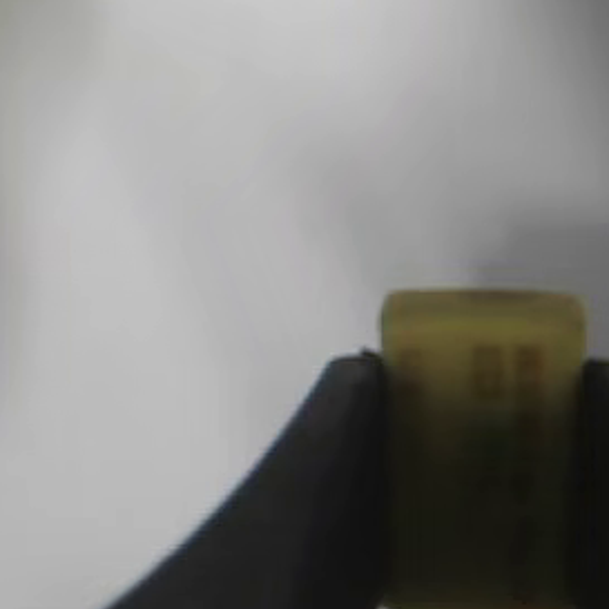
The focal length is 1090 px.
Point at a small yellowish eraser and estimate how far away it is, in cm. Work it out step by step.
Pixel: (478, 447)
Edge pixels: (391, 455), (572, 455)
Size in pixels = 572 - 391 = 181 px
Physical size ≈ 1.8 cm
Distance = focal length * physical size / size in pixels = 1090 * 1.8 / 181 = 10.8 cm
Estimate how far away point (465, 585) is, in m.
0.112
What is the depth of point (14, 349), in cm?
18.6
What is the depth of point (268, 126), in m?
0.175
